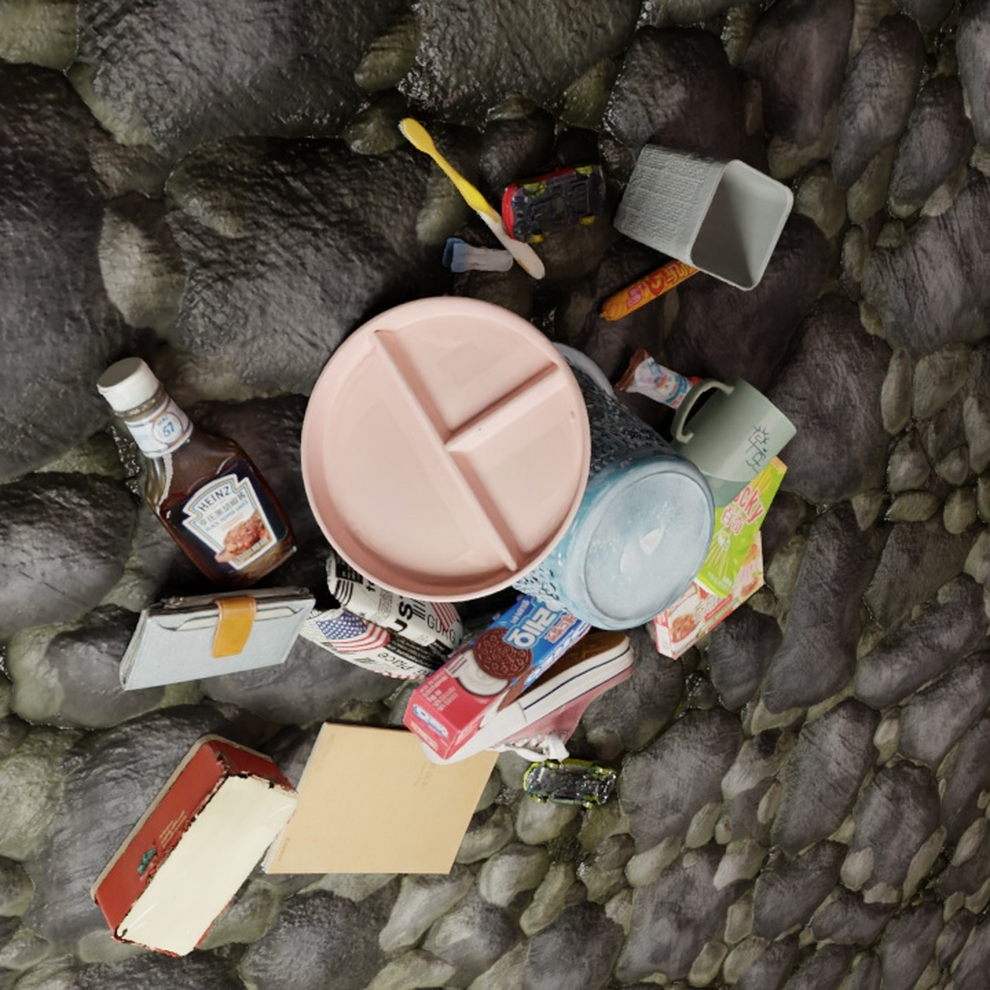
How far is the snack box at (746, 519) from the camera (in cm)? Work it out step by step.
Edge pixels: (773, 459), (711, 594)
True size ≈ 14.9 cm
Size in pixels = √((773 − 711)² + (594 − 459)²) = 149 px
Focal length ≈ 1260 px
Depth = focal length × true size / size in pixels = 1260 × 14.9 / 149 = 126.0 cm
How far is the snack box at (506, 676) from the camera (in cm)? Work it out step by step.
Edge pixels: (427, 754), (574, 616)
True size ≈ 17.9 cm
Size in pixels = √((574 − 427)² + (754 − 616)²) = 202 px
Depth = focal length × true size / size in pixels = 1260 × 17.9 / 202 = 111.7 cm
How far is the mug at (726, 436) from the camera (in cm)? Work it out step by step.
Edge pixels: (792, 423), (713, 503)
True size ≈ 10.6 cm
Size in pixels = √((792 − 713)² + (503 − 423)²) = 112 px
Depth = focal length × true size / size in pixels = 1260 × 10.6 / 112 = 119.2 cm
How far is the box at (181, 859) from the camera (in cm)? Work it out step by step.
Edge pixels: (261, 753), (125, 944)
True size ≈ 19.2 cm
Size in pixels = √((261 − 125)² + (944 − 753)²) = 234 px
Depth = focal length × true size / size in pixels = 1260 × 19.2 / 234 = 103.4 cm
